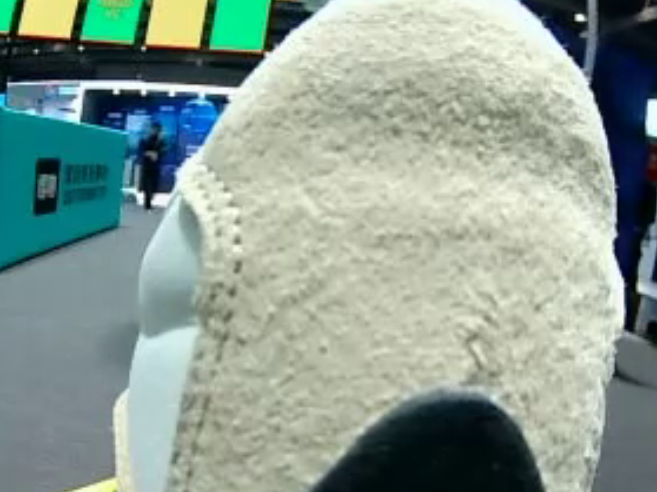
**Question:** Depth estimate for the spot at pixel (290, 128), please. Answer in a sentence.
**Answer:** From the lens, the spot at pixel (290, 128) is about 2.3 in away.

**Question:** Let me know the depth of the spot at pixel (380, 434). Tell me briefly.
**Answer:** The depth at the spot at pixel (380, 434) is 1.9 in.

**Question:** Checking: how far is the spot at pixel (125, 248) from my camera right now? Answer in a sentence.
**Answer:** The estimated depth of the spot at pixel (125, 248) from the camera is 21.4 in.

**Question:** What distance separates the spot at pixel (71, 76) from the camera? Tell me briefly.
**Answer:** The spot at pixel (71, 76) sits 214.3 in from the camera.

